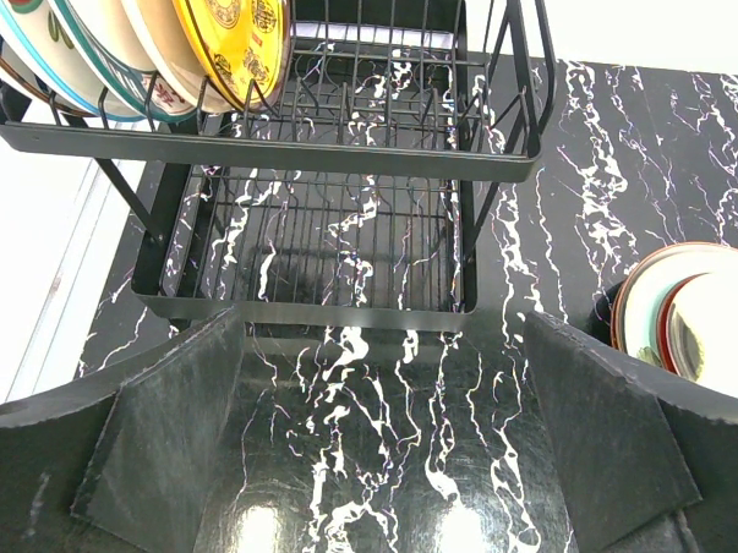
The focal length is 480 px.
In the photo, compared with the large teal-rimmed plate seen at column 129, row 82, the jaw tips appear lower.
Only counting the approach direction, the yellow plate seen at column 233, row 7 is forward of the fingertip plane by 0.205 m.
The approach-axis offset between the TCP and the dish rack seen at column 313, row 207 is 0.287 m.
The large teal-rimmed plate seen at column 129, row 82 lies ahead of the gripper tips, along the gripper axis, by 0.126 m.
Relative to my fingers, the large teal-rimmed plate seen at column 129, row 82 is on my left.
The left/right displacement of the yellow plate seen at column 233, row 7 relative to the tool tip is 0.091 m to the left.
